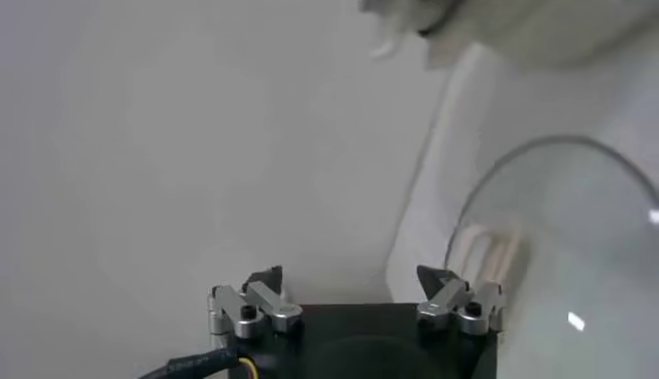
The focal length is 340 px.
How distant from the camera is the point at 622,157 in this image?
0.271m

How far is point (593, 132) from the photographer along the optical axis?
302 millimetres

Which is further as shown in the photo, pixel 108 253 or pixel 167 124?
pixel 108 253

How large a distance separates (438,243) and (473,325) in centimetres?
40.4

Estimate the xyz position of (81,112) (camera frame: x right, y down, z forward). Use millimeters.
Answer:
(-469, -156, 636)

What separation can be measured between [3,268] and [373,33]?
876 mm

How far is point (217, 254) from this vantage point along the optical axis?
719 millimetres

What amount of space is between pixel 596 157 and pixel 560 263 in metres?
0.098

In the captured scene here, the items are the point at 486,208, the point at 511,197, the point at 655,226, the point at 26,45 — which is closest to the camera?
the point at 655,226

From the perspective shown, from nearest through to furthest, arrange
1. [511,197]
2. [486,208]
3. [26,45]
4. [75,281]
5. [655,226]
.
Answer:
1. [655,226]
2. [511,197]
3. [486,208]
4. [26,45]
5. [75,281]

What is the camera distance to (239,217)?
0.703 metres

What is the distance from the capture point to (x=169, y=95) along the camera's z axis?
2.094 feet

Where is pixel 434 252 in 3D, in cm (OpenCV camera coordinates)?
(16.7, 9.2, 54.5)

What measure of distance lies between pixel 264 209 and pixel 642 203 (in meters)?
0.584

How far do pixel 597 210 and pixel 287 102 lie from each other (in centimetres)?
51.8

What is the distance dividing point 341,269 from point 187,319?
1.177ft

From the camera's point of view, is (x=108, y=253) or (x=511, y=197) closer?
(x=511, y=197)

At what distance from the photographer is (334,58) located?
64.1cm

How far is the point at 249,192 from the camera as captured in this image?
2.269 feet

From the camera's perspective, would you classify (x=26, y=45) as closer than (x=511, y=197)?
No

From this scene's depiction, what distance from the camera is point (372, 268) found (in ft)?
2.468

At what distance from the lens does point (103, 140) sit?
0.650 meters

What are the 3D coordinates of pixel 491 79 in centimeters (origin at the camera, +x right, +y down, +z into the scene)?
(24.0, -17.0, 49.9)
